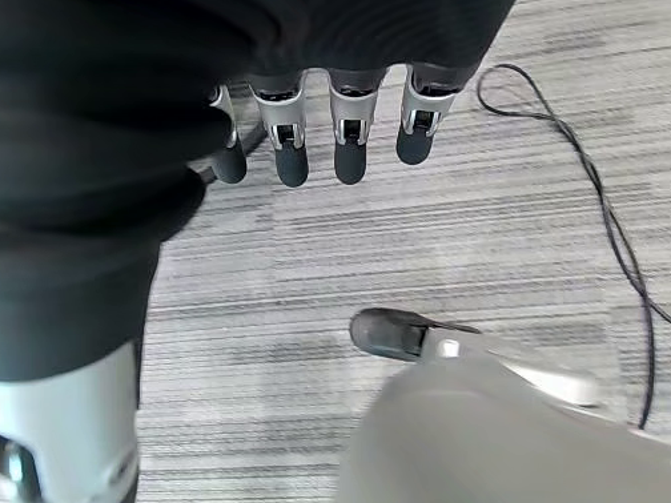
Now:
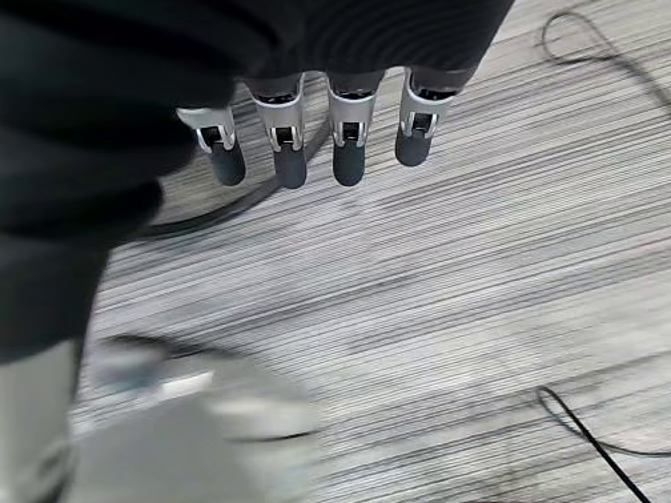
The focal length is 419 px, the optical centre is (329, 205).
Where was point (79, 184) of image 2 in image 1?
on the gripper
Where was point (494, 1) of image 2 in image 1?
on the gripper
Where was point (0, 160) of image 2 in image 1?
on the gripper
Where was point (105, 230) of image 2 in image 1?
on the gripper
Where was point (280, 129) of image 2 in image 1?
on the gripper
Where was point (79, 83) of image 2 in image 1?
on the gripper
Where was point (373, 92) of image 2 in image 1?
on the gripper
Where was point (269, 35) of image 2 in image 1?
on the gripper
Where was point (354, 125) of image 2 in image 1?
on the gripper
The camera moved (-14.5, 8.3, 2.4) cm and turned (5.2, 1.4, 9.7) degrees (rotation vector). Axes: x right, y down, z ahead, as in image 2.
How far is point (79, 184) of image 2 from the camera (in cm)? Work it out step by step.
In image 1: it moves with the camera, so can't triangulate
Depth by eye ≈ 6.2 cm
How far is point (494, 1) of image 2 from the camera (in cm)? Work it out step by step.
In image 1: it moves with the camera, so can't triangulate
Depth by eye ≈ 7.8 cm
